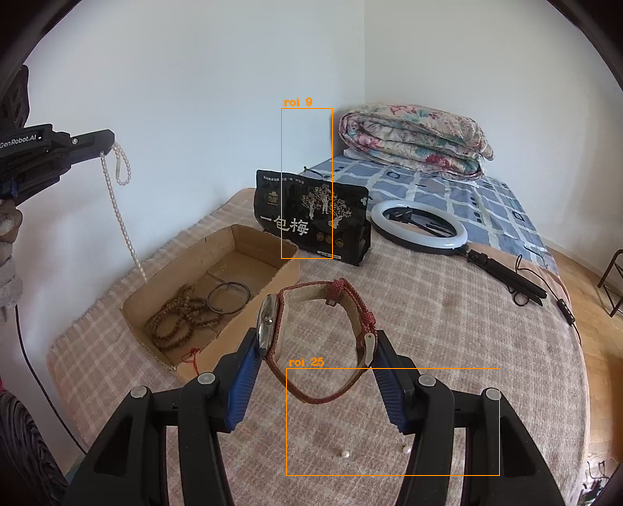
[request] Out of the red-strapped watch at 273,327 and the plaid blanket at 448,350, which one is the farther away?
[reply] plaid blanket
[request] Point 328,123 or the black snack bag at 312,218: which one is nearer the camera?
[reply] black snack bag at 312,218
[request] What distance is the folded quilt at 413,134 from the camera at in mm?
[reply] 903
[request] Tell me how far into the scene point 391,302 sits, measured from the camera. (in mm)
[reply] 361
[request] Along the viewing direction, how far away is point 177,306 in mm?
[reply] 337
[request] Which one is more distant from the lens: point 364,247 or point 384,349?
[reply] point 364,247
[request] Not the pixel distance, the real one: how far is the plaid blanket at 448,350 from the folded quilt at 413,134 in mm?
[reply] 998
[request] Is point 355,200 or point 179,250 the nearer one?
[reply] point 355,200
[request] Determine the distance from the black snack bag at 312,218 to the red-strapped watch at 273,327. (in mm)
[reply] 349
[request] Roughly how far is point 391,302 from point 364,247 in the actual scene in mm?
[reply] 122
